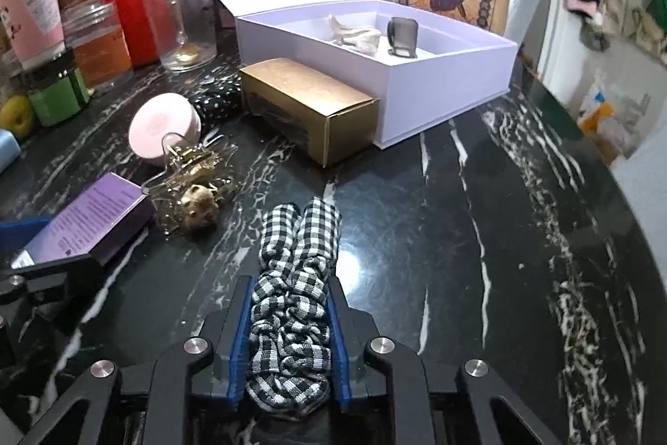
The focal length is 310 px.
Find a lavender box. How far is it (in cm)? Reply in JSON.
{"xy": [463, 64], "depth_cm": 20.0}
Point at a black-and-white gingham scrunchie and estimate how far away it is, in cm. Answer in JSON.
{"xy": [288, 381], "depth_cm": 8.5}
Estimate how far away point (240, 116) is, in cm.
24.6
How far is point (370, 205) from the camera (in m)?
0.166
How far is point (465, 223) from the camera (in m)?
0.151
